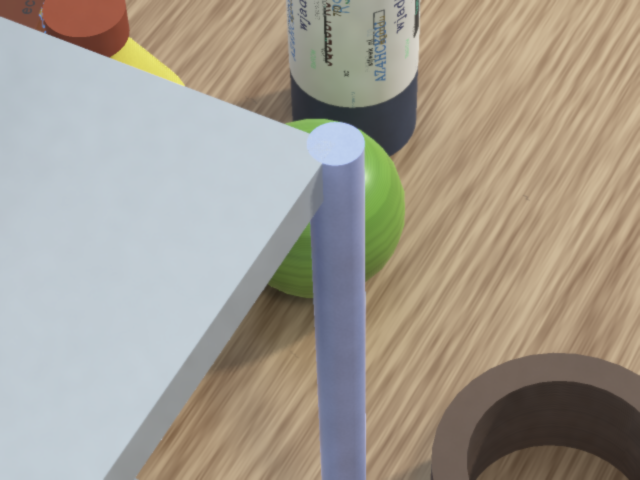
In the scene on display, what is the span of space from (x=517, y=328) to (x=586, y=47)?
0.178m

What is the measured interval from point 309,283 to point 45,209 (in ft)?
0.929

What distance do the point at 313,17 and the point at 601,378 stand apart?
0.658 feet

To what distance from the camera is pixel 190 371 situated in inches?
16.73

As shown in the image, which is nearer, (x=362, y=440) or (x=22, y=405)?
(x=22, y=405)

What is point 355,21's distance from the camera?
2.411 feet

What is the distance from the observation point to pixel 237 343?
0.746 meters

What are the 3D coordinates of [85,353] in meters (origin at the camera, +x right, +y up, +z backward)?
(-0.058, -0.028, -0.421)

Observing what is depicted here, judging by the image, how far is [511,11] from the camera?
0.870 meters

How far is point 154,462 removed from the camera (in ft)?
2.327

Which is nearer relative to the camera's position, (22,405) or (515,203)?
(22,405)

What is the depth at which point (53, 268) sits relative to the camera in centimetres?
43.8

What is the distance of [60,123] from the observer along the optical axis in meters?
0.469

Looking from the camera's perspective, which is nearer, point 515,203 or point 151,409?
point 151,409

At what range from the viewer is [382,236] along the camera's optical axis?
722mm

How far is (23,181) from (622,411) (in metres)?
0.304

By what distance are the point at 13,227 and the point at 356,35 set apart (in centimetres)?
32.2

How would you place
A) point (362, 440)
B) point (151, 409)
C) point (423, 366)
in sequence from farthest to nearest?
point (423, 366) → point (362, 440) → point (151, 409)

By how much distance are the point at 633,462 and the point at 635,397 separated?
3.5 centimetres

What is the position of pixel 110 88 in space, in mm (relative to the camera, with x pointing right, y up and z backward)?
(-58, 42, -477)

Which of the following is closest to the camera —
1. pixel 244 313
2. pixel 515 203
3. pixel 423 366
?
pixel 244 313

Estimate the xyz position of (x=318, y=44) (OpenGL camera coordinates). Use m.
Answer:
(-0.001, 0.086, -0.752)

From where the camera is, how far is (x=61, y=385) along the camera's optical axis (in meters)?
0.415
